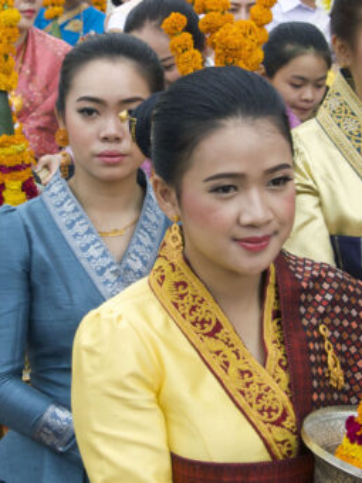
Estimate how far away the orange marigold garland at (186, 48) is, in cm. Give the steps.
Edges: (171, 13), (194, 72)
Physical size ~ 16.0 cm
Size in the image = sqrt((194 - 171)**2 + (72 - 13)**2) = 63 px
Focal length ~ 910 px
Distance from the camera = focal length * physical size / size in the image = 910 * 16.0 / 63 = 231.1 cm
